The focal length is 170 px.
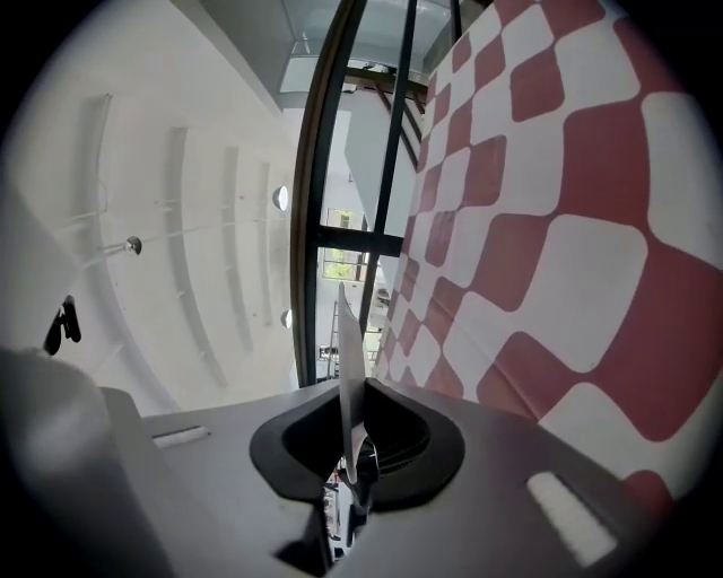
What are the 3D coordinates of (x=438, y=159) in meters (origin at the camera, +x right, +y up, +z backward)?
(0.133, 0.232, -0.242)

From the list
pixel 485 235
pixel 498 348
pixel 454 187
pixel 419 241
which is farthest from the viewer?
pixel 419 241

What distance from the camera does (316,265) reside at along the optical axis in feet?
1.536

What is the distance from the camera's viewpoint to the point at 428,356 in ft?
0.768

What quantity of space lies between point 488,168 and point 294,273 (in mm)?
466

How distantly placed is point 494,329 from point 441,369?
0.097m

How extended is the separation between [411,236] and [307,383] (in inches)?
26.25

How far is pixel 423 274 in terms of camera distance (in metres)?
0.284

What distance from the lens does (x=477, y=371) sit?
0.142 metres

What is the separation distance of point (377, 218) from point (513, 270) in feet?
1.230

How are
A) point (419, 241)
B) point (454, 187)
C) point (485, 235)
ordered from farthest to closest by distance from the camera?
point (419, 241) → point (454, 187) → point (485, 235)

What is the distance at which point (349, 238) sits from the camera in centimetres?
45.2

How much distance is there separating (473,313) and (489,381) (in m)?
0.069

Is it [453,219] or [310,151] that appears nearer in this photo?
[453,219]

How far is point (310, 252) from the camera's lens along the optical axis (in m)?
0.447

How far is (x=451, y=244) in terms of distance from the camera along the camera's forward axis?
21.2cm

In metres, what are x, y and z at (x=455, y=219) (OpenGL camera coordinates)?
(0.125, 0.097, -0.203)

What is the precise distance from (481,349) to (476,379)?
32mm

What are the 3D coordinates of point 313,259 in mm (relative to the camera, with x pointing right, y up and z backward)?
(-135, 90, -456)

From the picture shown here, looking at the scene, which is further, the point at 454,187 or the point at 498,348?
the point at 454,187

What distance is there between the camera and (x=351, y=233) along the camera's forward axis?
44.6 centimetres

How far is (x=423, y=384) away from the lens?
0.235 metres

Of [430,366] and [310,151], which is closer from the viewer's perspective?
[430,366]
